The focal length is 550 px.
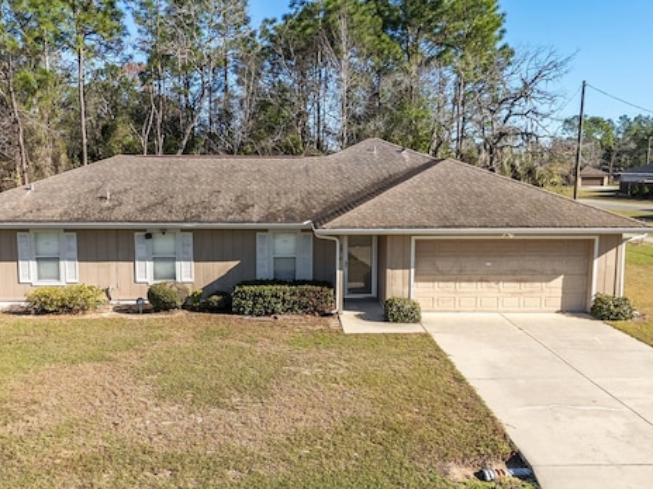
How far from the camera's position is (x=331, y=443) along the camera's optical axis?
7.45m

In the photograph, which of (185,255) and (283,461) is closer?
(283,461)

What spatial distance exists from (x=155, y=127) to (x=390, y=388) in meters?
31.7

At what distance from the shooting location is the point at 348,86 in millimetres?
33096

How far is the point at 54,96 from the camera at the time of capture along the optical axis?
3308cm

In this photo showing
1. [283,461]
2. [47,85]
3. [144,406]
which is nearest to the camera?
[283,461]

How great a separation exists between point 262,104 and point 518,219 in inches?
983

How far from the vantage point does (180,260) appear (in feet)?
50.6

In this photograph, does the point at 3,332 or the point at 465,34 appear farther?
the point at 465,34

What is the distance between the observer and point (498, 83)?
112 feet

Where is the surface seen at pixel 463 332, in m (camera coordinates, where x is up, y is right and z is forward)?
(-2.05, 3.18, 13.04)

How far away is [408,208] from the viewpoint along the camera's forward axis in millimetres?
14745

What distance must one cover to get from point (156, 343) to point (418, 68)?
1116 inches

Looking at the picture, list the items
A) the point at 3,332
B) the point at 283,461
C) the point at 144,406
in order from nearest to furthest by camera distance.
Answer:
the point at 283,461 → the point at 144,406 → the point at 3,332

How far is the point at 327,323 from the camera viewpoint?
13.7 m

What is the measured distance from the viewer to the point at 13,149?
33996 mm

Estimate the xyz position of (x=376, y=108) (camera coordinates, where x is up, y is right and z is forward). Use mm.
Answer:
(8253, 3010, 33868)

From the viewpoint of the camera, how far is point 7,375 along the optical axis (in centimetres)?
979

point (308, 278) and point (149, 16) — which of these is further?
point (149, 16)

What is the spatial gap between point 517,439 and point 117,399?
6.08 meters

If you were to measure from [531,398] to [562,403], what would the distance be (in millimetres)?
456

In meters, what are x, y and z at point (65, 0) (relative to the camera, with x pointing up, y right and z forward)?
(13.86, -14.82, 30.74)

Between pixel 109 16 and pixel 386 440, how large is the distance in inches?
1311
